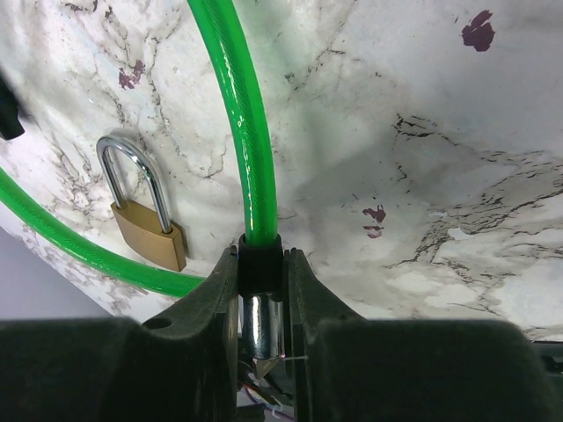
Operator: Which of the surface at (146, 147) and the surface at (255, 352) is at the greater distance from the camera?
(1) the surface at (255, 352)
(2) the surface at (146, 147)
Robot: (2)
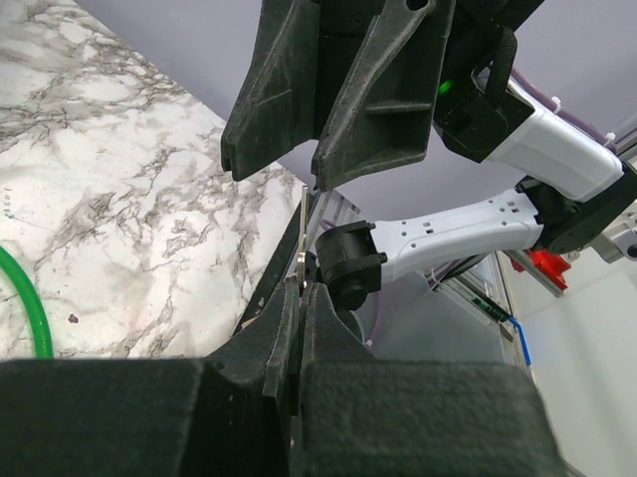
Operator: Which of the surface at (572, 164) and the surface at (322, 188) is at the greater distance from the camera?
(1) the surface at (322, 188)
(2) the surface at (572, 164)
Robot: (2)
